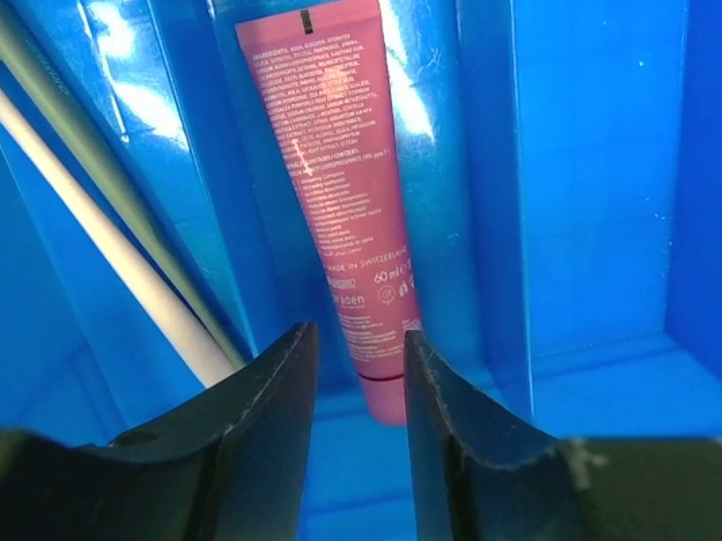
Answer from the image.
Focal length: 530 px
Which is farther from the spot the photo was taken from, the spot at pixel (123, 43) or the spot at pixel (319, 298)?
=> the spot at pixel (319, 298)
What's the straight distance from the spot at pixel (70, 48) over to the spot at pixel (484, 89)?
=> 13.4 cm
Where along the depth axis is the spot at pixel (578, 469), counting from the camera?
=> 3.2 cm
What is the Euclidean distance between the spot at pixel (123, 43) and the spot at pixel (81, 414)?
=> 13.8 cm
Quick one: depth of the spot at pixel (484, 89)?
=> 16.5 cm
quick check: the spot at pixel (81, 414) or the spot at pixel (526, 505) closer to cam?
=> the spot at pixel (526, 505)
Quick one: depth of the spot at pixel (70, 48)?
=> 17.4 cm
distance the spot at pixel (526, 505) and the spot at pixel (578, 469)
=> 0.4 cm
